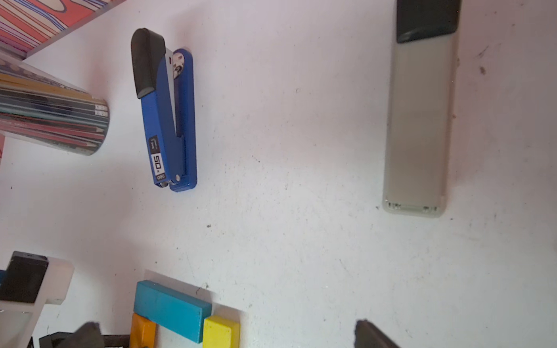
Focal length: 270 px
**From this vantage point, how far off is the spot at column 201, row 12?**
31.2 cm

**Which would the camera see as farther away: the spot at column 293, row 104 or the beige stapler at column 418, row 121?**
The spot at column 293, row 104

**In this picture, how far from the camera is the blue stapler at column 169, row 121?**
25.6 cm

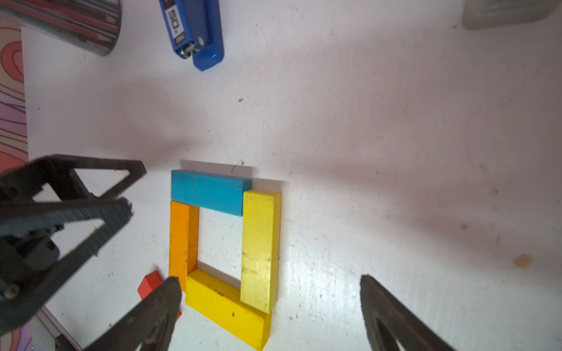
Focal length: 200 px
**From this vantage point, how far off is the yellow painted wooden block at column 258, row 249?**
16.3 cm

**Which would the camera see as farther away: the red block at column 150, row 282 or the light blue painted wooden block at column 210, row 193?**
The red block

**In this picture, how far from the camera is the orange block at column 182, row 240?**
20.5 cm

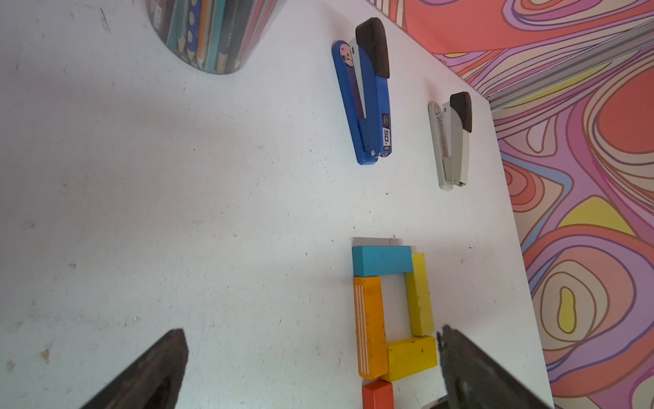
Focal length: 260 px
**From this vantage point, how far off is the spot at column 549, row 397?**
58.6 cm

**Which would the camera see as farther away: the spot at column 125, row 5 or the orange block at column 370, row 324?**
The orange block at column 370, row 324

**In this picture, how far from the camera is the light blue block at column 381, row 260?**
28.9 cm

